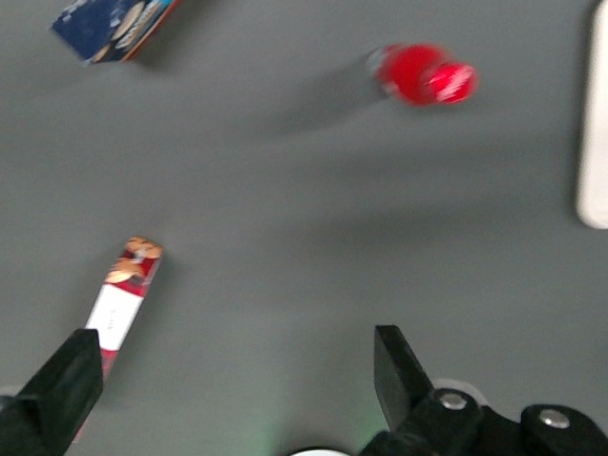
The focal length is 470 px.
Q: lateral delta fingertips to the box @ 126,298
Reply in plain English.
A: My estimate is 13.6 cm left.
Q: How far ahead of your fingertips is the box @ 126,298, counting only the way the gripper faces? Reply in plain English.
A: 31.6 cm or so.
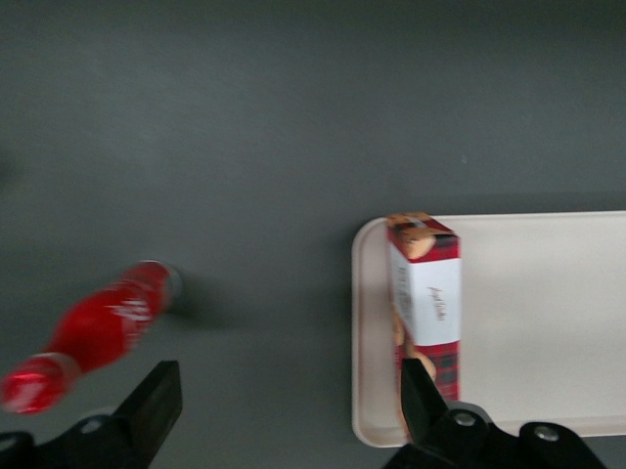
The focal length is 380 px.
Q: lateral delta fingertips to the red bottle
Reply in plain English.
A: My estimate is 13.8 cm left.
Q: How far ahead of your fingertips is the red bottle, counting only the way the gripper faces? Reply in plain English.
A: 9.7 cm or so.
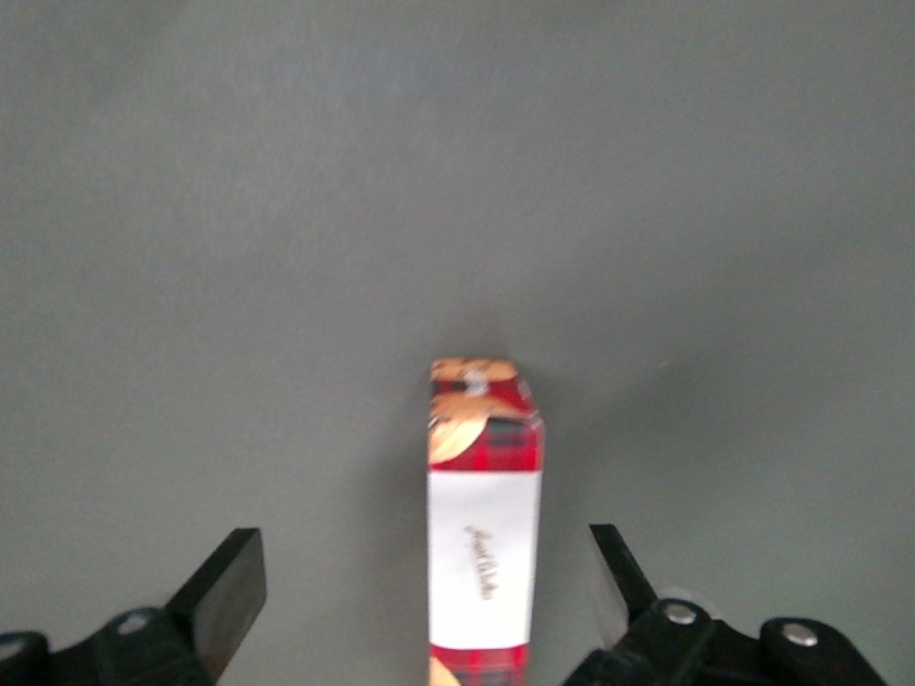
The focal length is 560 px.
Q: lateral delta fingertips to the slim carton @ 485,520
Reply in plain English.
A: My estimate is 2.1 cm right.
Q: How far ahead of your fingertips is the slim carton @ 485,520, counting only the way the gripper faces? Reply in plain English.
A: 4.4 cm or so.
